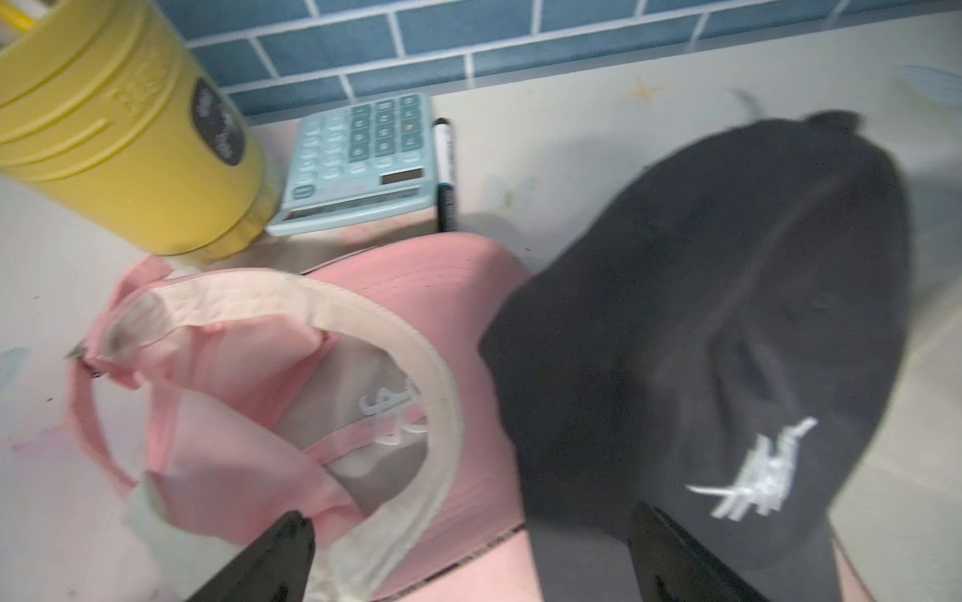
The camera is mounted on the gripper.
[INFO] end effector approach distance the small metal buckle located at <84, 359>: 81 mm.
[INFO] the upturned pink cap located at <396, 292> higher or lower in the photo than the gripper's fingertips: Higher.
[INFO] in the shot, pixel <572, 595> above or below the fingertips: Below.
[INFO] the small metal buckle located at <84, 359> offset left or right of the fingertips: Left: 194 mm.
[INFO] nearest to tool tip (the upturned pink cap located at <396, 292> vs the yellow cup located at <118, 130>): The upturned pink cap.
